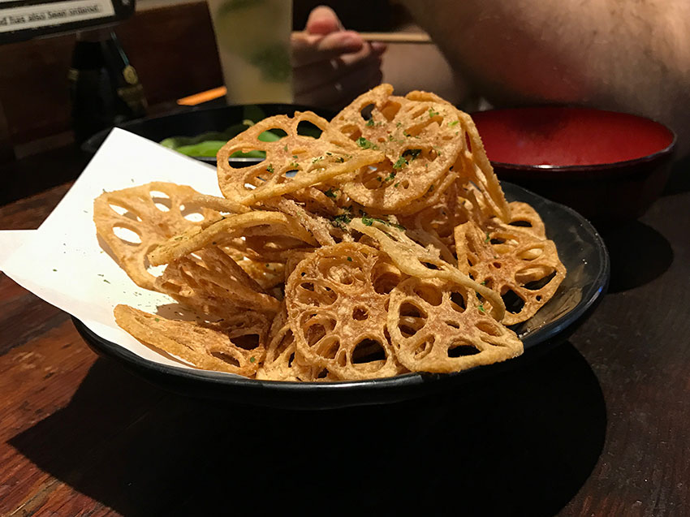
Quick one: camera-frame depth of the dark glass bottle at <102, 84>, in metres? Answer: About 0.618m.
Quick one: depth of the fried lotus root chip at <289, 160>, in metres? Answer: About 0.346m.
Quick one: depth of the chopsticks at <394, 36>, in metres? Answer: About 0.719m.
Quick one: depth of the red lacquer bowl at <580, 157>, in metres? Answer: About 0.488m.
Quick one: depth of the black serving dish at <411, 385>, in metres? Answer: About 0.272m.
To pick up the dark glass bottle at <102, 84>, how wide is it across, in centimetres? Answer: About 5.1cm.
